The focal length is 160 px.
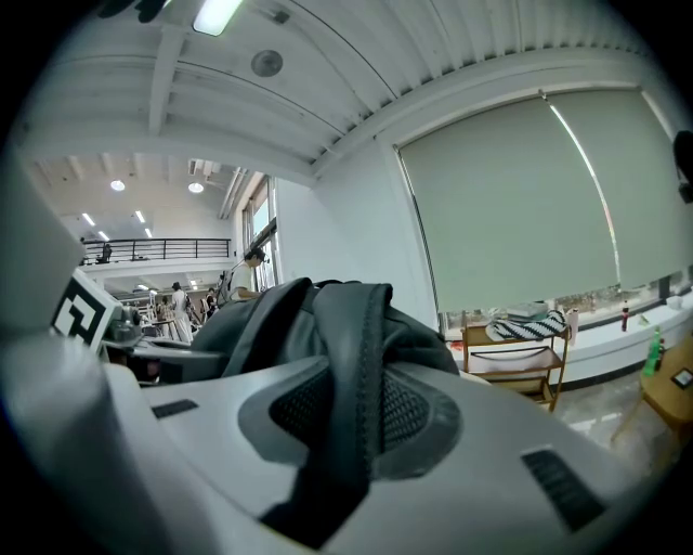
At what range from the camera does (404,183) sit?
4.444 ft

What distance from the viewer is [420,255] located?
1.29 metres

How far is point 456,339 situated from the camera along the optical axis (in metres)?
1.33

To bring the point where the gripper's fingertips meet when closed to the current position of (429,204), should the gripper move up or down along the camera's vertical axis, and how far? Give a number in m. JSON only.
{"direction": "up", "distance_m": 0.713}

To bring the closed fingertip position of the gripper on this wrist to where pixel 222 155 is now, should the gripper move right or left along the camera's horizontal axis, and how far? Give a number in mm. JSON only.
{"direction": "left", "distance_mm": 1257}

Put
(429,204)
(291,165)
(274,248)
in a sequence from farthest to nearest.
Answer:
(274,248)
(291,165)
(429,204)

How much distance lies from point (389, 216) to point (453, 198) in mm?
585

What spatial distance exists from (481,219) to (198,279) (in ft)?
23.34

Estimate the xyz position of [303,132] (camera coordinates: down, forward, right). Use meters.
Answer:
(-1.556, 1.389, -0.494)

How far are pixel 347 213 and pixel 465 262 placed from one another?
4.159 ft

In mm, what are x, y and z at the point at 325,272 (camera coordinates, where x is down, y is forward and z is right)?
(-53, 2000, -298)

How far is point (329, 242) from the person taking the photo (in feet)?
6.31

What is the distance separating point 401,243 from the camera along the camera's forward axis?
137.1 centimetres

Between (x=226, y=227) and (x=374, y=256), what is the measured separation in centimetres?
641.2

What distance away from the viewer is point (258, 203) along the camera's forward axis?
4.39 m

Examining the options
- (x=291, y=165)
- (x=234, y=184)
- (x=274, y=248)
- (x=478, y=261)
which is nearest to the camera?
(x=478, y=261)

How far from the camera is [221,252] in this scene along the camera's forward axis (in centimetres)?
510.4

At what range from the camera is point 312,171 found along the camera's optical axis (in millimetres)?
1902

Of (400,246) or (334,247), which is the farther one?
(334,247)

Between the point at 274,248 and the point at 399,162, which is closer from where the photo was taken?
the point at 399,162

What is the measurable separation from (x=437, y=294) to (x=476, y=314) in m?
0.44

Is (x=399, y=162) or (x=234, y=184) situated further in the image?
(x=234, y=184)

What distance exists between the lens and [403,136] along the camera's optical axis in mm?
1242

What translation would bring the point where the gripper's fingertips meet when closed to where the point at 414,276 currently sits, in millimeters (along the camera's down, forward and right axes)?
(-53, 1209, 550)

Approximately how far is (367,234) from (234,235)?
572.9 cm

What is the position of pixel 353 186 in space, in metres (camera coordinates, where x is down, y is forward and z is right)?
(-0.979, 1.645, 0.044)

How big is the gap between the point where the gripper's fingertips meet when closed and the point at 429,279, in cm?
143.6
